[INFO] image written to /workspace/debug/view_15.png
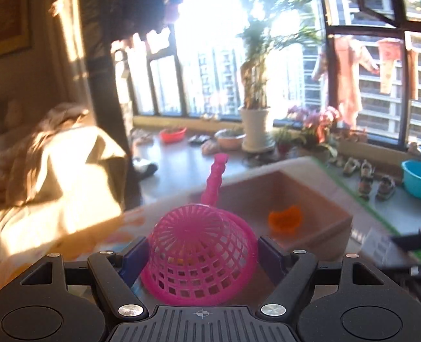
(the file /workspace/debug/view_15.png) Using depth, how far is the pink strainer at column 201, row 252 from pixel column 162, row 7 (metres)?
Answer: A string stretched from the pink strainer at column 201, row 252 to pixel column 162, row 7 would measure 2.37 metres.
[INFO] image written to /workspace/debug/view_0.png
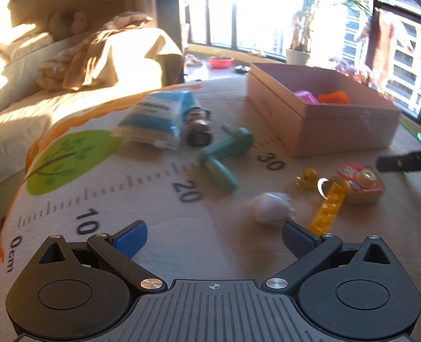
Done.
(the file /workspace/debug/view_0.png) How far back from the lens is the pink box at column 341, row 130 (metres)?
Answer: The z-distance from the camera to the pink box at column 341, row 130 is 0.22 metres.
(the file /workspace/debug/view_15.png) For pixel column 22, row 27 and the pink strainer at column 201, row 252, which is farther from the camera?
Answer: Depth comparison of pixel column 22, row 27 and the pink strainer at column 201, row 252: the farther is pixel column 22, row 27.
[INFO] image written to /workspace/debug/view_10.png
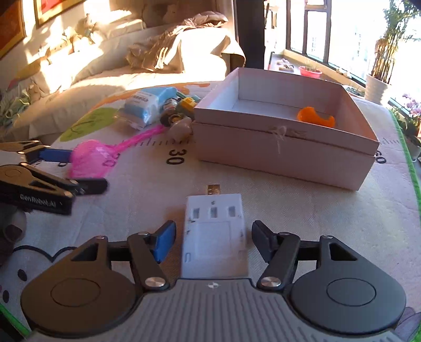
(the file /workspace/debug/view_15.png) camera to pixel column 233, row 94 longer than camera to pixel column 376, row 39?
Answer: yes
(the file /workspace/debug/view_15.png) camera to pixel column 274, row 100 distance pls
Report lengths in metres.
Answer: Along the camera's viewing axis, pixel column 274, row 100 is 2.20 metres out.
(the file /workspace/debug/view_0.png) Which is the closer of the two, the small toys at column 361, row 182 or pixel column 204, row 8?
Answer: Of the two, the small toys at column 361, row 182 and pixel column 204, row 8, the one nearest the camera is the small toys at column 361, row 182.
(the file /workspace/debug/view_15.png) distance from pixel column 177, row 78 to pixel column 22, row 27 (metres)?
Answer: Going straight from pixel column 177, row 78 to pixel column 22, row 27 covers 2.32 metres.
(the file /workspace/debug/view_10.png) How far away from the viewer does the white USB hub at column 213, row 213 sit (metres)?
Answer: The white USB hub at column 213, row 213 is at a depth of 0.14 metres.
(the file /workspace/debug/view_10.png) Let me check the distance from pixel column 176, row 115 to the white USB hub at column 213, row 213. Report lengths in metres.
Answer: The estimated distance from the white USB hub at column 213, row 213 to pixel column 176, row 115 is 0.20 metres.
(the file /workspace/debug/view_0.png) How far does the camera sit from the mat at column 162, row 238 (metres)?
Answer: Seen from the camera, the mat at column 162, row 238 lies at a depth of 0.16 metres.
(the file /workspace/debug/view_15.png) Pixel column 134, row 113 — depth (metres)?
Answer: From where the picture was taken, pixel column 134, row 113 is about 4.14 metres away.
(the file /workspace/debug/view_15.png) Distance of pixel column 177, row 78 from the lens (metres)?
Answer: The estimated depth of pixel column 177, row 78 from the camera is 3.20 metres.
